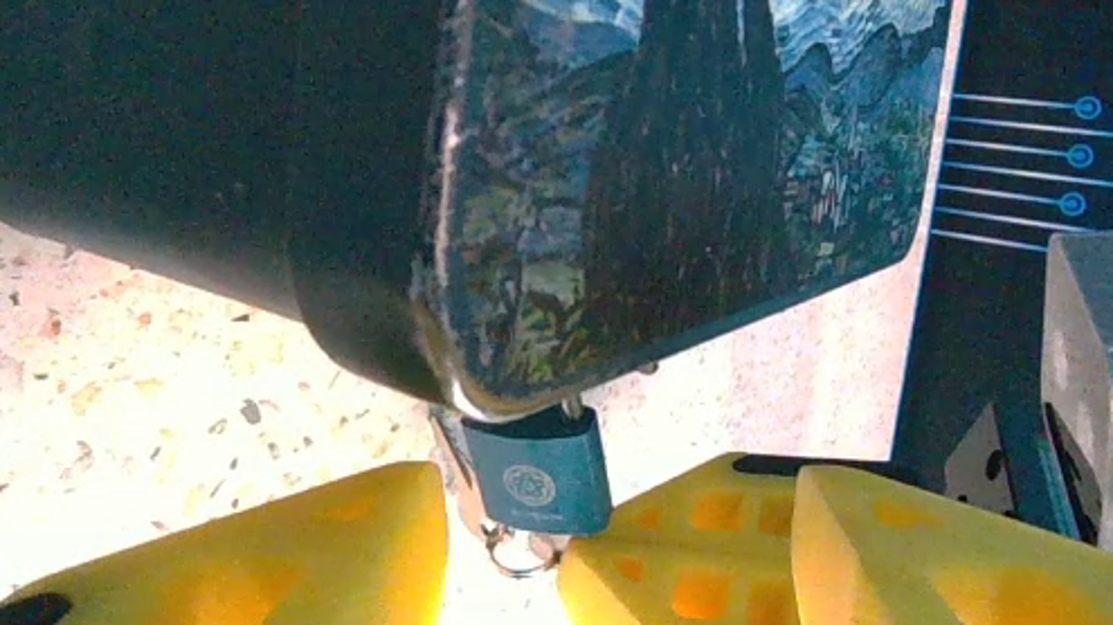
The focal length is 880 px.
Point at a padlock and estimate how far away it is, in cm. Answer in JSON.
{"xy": [540, 464], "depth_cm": 15.6}
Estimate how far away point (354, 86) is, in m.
0.06
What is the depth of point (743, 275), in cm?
10.9
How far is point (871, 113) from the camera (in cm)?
14.3
